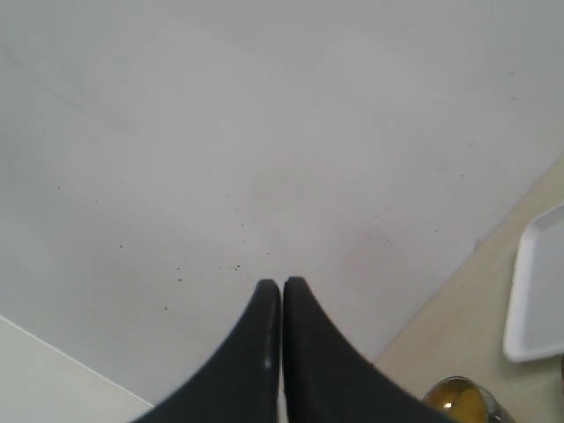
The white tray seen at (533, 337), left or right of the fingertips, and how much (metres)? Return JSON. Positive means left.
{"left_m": -0.26}
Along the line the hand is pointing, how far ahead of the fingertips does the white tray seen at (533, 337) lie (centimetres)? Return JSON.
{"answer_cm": 27}
